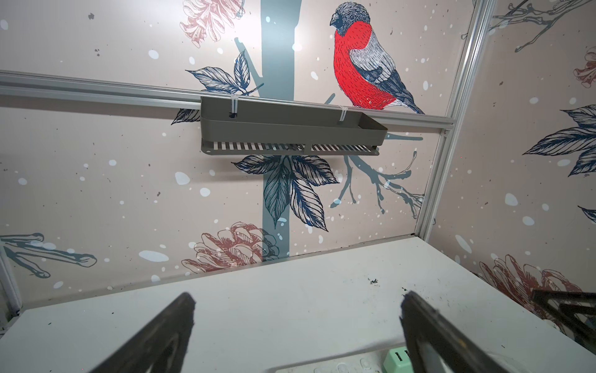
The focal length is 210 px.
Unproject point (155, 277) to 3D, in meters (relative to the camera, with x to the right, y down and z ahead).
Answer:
(-0.371, 0.235, 0.548)

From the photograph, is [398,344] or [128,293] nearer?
[398,344]

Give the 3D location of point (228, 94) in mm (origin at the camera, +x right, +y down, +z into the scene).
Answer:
(-147, -176, 453)

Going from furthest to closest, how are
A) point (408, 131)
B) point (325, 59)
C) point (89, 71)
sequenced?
point (408, 131)
point (325, 59)
point (89, 71)

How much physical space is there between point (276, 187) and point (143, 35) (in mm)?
421

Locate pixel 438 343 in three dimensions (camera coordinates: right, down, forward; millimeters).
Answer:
(48, 51, 71)

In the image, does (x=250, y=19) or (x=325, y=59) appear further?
(x=325, y=59)

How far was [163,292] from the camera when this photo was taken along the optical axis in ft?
1.621

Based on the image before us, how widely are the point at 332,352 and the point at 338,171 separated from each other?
0.434 metres

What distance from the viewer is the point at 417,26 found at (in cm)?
60.7

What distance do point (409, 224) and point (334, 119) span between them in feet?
1.862

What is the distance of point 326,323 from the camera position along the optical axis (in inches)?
17.95

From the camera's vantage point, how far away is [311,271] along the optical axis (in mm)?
601

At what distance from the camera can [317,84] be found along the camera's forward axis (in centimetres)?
56.3

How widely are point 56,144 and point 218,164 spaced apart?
299mm

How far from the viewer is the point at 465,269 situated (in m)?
0.660

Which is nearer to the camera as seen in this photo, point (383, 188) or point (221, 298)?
point (221, 298)

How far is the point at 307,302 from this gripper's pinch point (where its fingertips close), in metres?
0.464

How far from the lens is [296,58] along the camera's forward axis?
1.731 feet

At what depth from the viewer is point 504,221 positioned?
24.04 inches

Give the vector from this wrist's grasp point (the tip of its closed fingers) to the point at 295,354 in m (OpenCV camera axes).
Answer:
(-0.001, 0.252, 0.298)

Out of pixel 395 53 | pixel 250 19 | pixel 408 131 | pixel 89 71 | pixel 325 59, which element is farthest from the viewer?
pixel 408 131

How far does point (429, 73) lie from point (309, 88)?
417 mm

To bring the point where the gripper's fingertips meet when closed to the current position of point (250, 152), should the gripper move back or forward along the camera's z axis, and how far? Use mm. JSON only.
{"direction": "forward", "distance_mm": 299}

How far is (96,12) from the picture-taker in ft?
1.233

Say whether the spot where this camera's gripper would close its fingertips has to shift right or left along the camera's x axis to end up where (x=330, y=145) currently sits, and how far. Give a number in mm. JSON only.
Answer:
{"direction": "right", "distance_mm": 78}

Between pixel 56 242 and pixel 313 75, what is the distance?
27.21 inches
